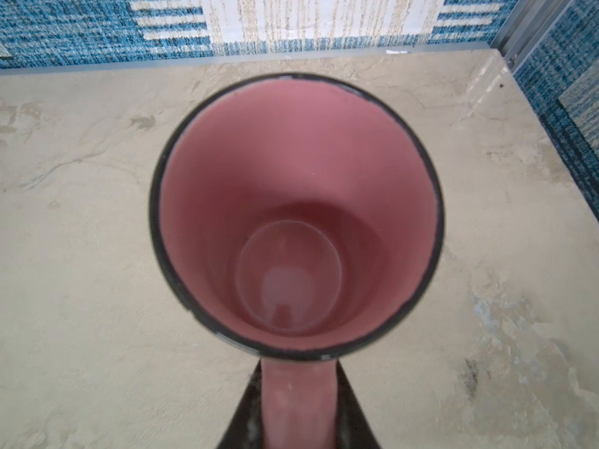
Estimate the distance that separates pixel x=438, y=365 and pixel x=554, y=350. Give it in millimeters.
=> 80 millimeters
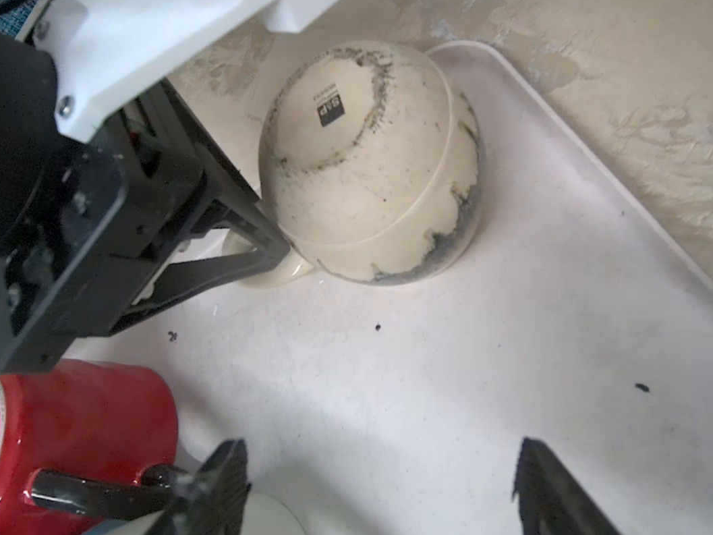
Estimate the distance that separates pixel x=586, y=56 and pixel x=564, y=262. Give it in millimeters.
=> 109 millimeters
